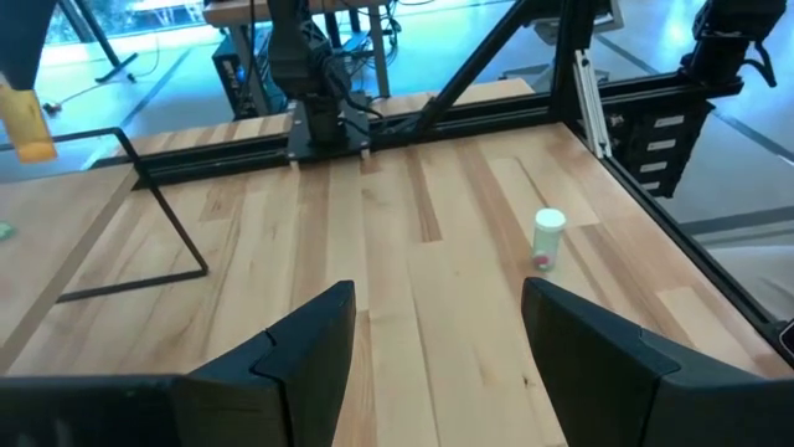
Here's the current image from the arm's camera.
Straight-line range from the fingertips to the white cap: 29.5 centimetres.
